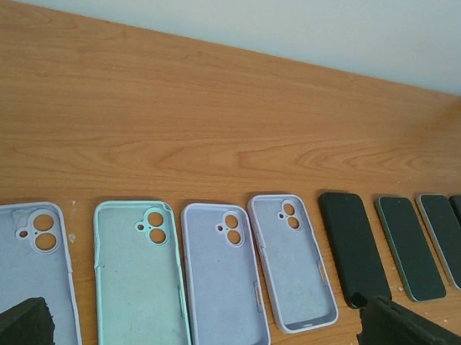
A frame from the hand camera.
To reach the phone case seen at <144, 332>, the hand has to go left.
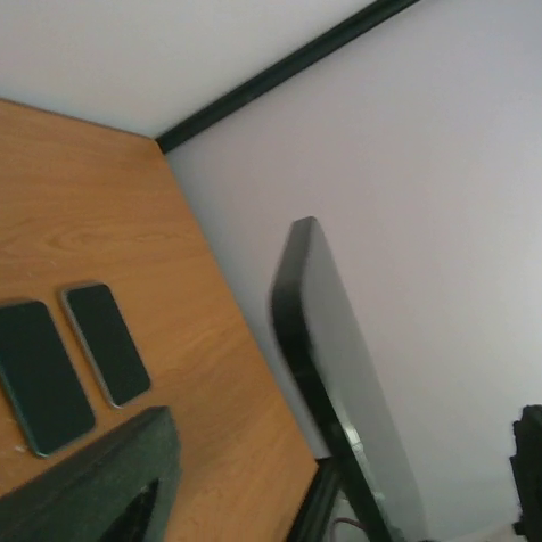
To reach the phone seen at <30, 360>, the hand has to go left.
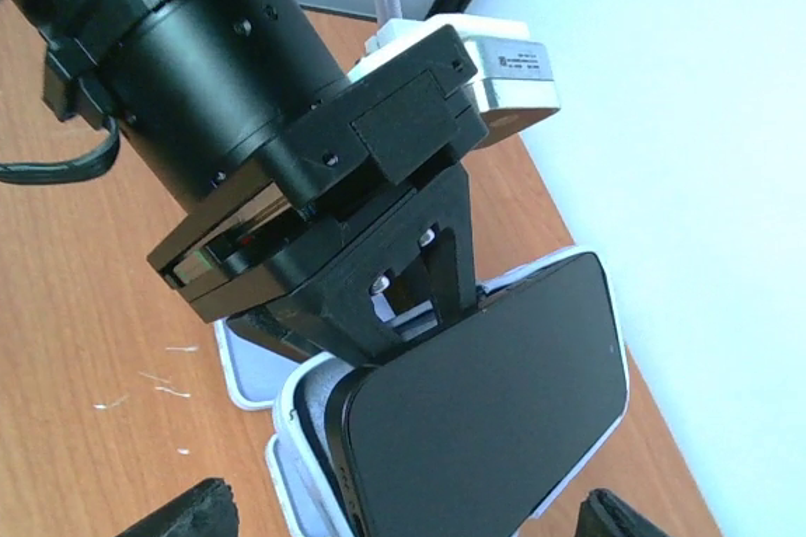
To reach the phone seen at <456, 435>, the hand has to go right.
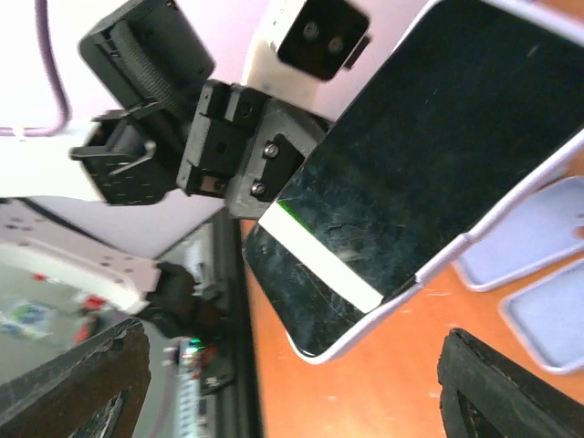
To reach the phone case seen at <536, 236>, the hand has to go right.
